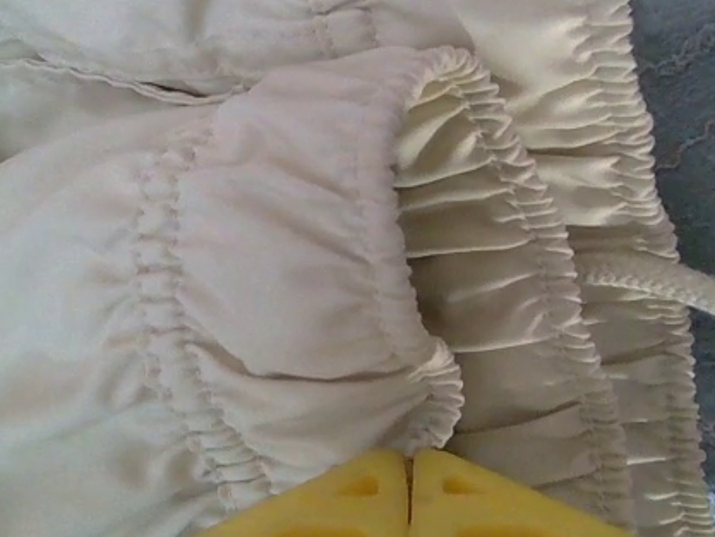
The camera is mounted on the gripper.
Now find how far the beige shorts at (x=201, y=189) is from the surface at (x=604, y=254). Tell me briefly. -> They're about 0.065 m apart.
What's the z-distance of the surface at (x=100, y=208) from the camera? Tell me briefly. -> The surface at (x=100, y=208) sits about 0.106 m away.
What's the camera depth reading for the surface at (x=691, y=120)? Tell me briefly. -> The depth is 0.113 m.
